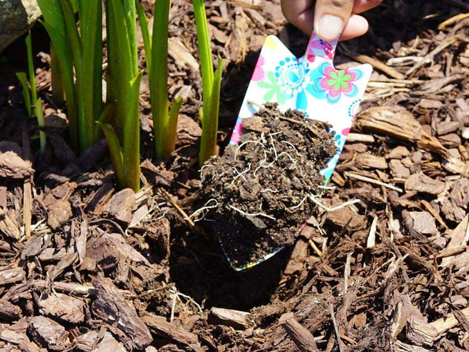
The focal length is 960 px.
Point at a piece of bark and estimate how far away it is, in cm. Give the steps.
Position in the image: (400, 127)
Edge pixels: (363, 111), (448, 154)
Span in the image = sqrt((448 - 363)^2 + (154 - 111)^2) = 95 px
Physical span: about 6.6 cm
Depth = focal length * physical span / span in the image = 960 * 6.6 / 95 = 66.7 cm
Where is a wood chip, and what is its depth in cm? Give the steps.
Position in the image: (119, 312)
Edge pixels: (92, 281), (147, 345)
Span in the image = sqrt((147 - 92)^2 + (345 - 281)^2) = 84 px
Physical span: about 4.8 cm
Depth = focal length * physical span / span in the image = 960 * 4.8 / 84 = 54.9 cm
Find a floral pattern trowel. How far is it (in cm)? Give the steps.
Position in the image: (303, 95)
Edge pixels: (232, 266), (326, 41)
Span in the image = sqrt((326 - 232)^2 + (266 - 41)^2) = 244 px
Physical span: about 15.7 cm
Depth = focal length * physical span / span in the image = 960 * 15.7 / 244 = 61.8 cm
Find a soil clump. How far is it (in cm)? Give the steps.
Position in the image: (266, 183)
Edge pixels: (227, 258), (304, 113)
Span in the image = sqrt((304 - 227)^2 + (258 - 113)^2) = 164 px
Physical span: about 9.7 cm
Depth = focal length * physical span / span in the image = 960 * 9.7 / 164 = 56.8 cm
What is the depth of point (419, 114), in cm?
68.3
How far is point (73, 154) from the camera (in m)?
0.605
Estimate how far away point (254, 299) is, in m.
0.599
